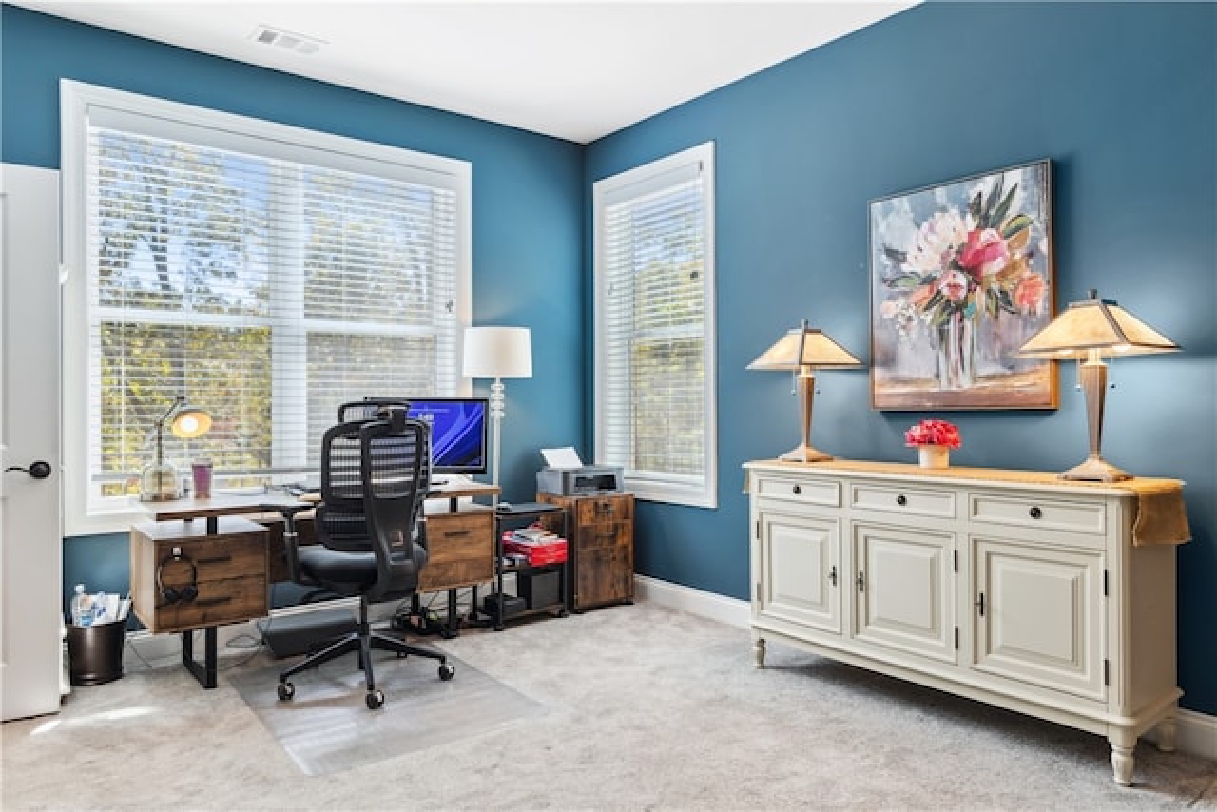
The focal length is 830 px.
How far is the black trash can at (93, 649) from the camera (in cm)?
333.8
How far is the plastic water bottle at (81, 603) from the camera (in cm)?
337.6
